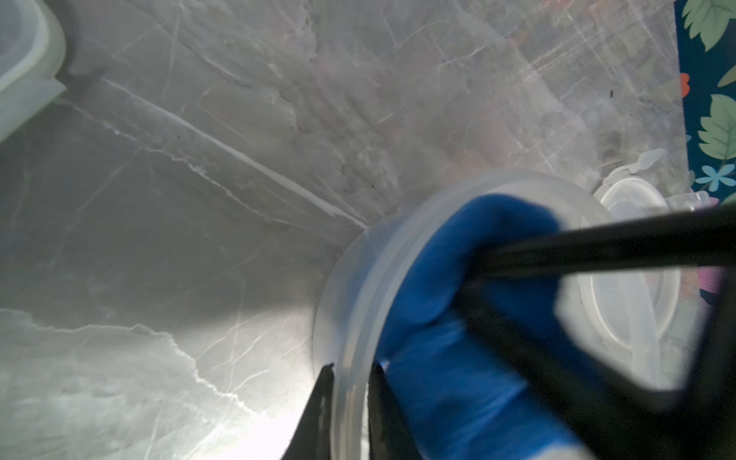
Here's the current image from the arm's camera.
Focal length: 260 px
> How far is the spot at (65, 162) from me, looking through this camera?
~11.0 cm
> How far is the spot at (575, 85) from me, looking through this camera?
~23.7 cm
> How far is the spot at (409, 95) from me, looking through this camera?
~17.2 cm
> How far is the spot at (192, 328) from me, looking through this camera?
~12.4 cm
